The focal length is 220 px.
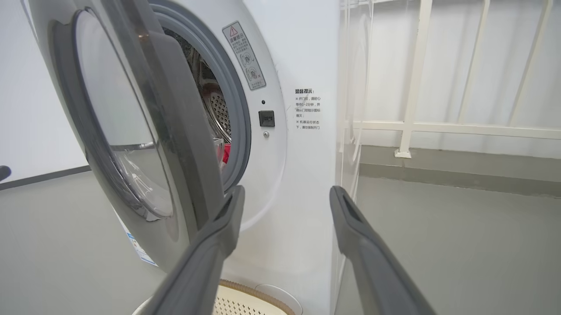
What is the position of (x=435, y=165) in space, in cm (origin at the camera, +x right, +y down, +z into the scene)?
(74.9, -5.0, 101.9)

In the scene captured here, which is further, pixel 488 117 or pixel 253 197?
pixel 488 117

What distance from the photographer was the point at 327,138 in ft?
0.849

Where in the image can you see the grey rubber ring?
(239, 110)

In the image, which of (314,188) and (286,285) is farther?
(286,285)

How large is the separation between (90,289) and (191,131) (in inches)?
31.01

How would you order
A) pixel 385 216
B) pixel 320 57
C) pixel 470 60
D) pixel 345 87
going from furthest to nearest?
1. pixel 470 60
2. pixel 385 216
3. pixel 345 87
4. pixel 320 57

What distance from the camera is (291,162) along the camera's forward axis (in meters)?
0.293

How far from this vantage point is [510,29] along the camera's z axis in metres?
0.852

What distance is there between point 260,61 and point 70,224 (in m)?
1.209

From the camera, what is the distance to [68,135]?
1.440 metres

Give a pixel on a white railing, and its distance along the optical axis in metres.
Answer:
(438,127), 1.025 metres

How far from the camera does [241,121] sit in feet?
1.042

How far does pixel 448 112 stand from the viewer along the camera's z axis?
1070mm

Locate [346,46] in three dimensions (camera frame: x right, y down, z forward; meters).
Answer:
(0.073, -0.144, 0.235)

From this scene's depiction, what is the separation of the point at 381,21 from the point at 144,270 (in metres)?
1.448

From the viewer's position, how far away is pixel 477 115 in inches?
40.27

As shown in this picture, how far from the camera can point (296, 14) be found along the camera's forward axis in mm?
215

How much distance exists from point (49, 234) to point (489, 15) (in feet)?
7.012
